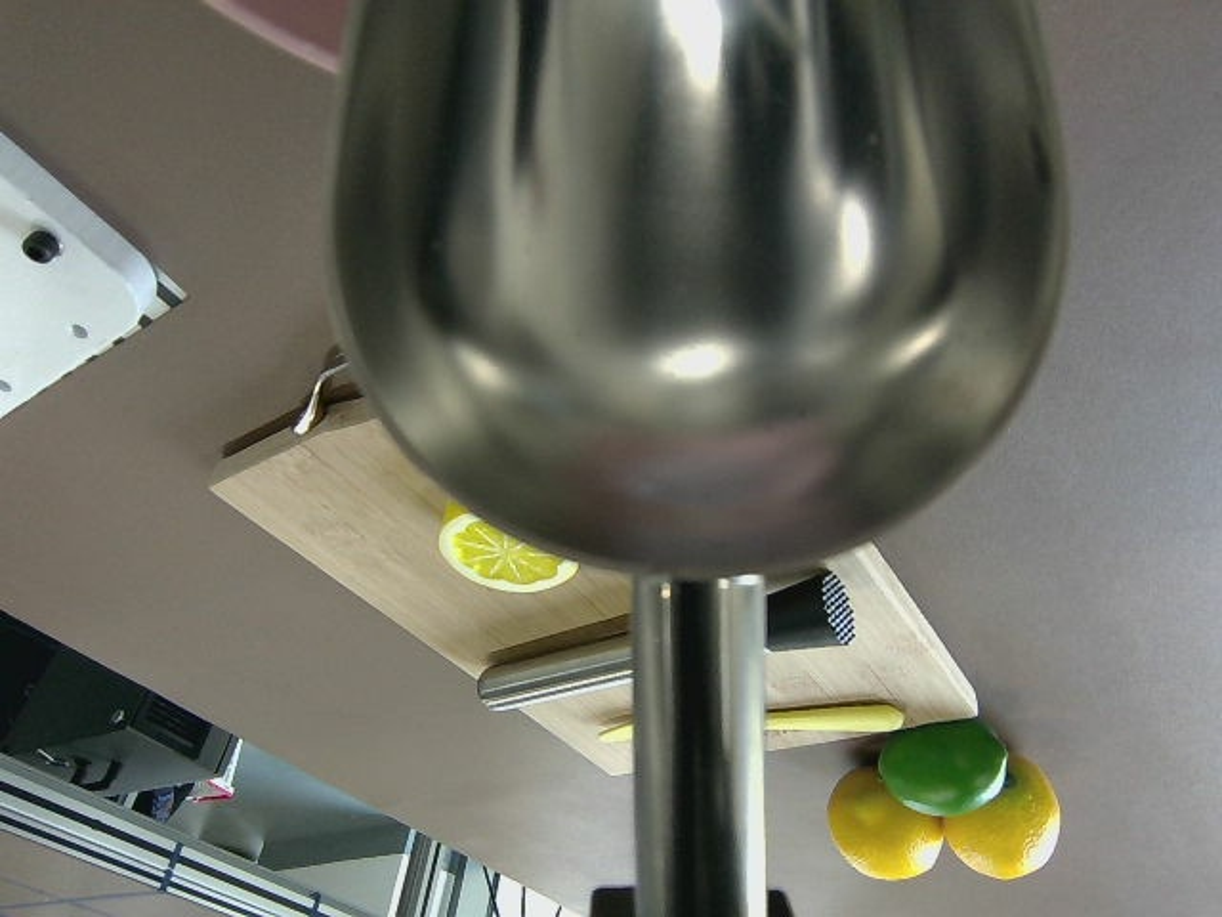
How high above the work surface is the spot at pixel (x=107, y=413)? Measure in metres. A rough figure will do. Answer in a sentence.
It's 0.00 m up.
